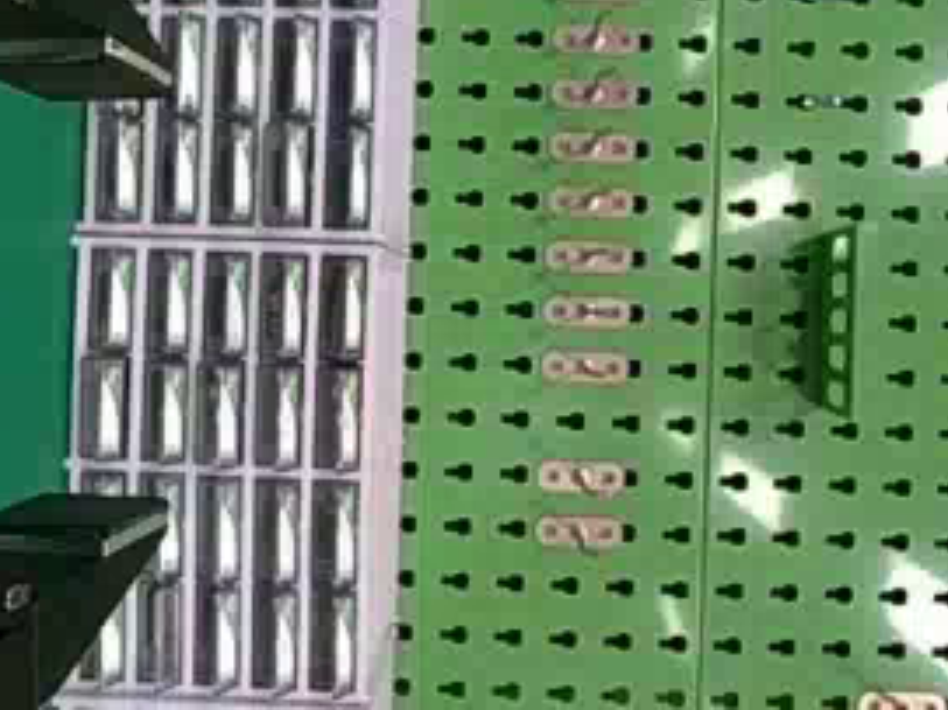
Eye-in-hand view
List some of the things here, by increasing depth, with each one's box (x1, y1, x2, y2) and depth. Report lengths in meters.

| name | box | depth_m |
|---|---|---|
| silver metal part | [143, 364, 192, 462] | 0.530 |
| silver metal part | [535, 514, 623, 553] | 0.679 |
| silver metal part | [539, 462, 626, 497] | 0.680 |
| silver metal part | [542, 350, 630, 385] | 0.682 |
| silver metal part | [542, 297, 633, 329] | 0.684 |
| silver metal part | [546, 241, 637, 276] | 0.685 |
| silver metal part | [549, 185, 637, 220] | 0.687 |
| silver metal part | [549, 133, 637, 164] | 0.687 |
| silver metal part | [553, 77, 637, 108] | 0.688 |
| silver metal part | [553, 21, 644, 56] | 0.689 |

